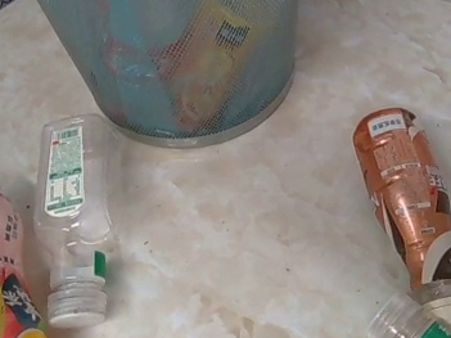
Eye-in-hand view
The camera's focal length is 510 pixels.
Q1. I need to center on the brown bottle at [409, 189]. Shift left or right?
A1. For alignment with the brown bottle at [409, 189], the direction of travel is right.

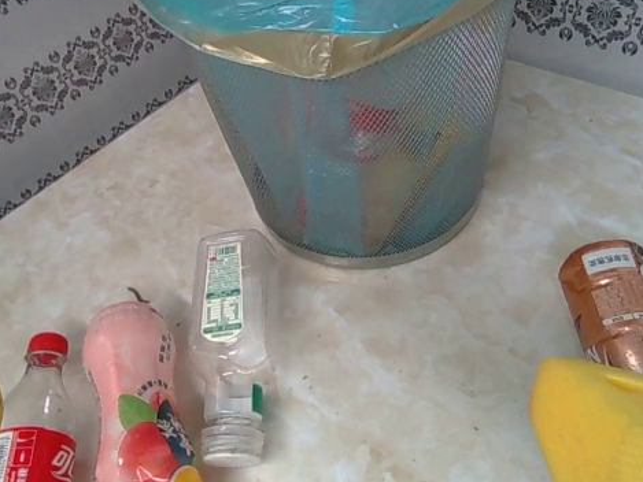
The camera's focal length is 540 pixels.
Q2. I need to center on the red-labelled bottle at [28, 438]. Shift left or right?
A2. For alignment with the red-labelled bottle at [28, 438], the direction of travel is left.

